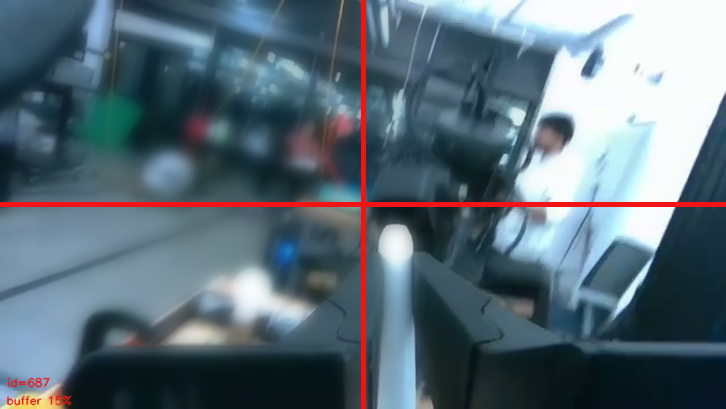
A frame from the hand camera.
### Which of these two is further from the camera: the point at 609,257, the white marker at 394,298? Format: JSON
{"answer": "point at 609,257"}

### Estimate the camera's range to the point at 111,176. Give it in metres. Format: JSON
{"answer_m": 3.81}

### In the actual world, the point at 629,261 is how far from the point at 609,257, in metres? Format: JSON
{"answer_m": 0.11}

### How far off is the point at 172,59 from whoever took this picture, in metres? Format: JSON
{"answer_m": 4.39}

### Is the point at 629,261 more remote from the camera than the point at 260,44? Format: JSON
{"answer": false}

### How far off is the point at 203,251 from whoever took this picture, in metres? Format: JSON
{"answer_m": 2.99}

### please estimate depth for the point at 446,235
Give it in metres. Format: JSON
{"answer_m": 0.26}

